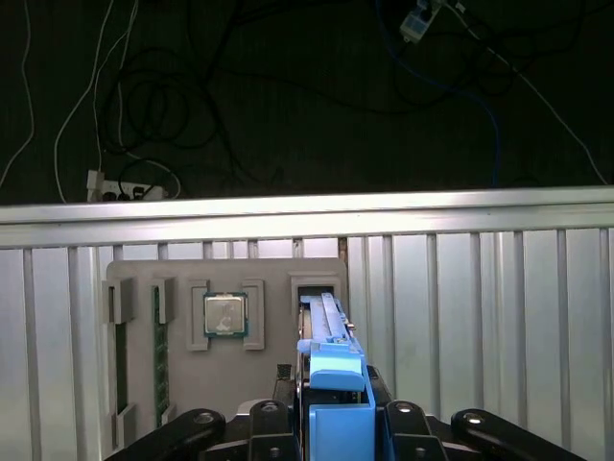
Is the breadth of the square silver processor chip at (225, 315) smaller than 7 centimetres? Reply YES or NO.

YES

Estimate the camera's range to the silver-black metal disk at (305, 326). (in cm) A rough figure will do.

20 centimetres

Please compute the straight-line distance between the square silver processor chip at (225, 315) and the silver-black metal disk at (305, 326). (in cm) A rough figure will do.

14 centimetres

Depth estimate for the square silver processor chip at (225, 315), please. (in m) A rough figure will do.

0.32 metres

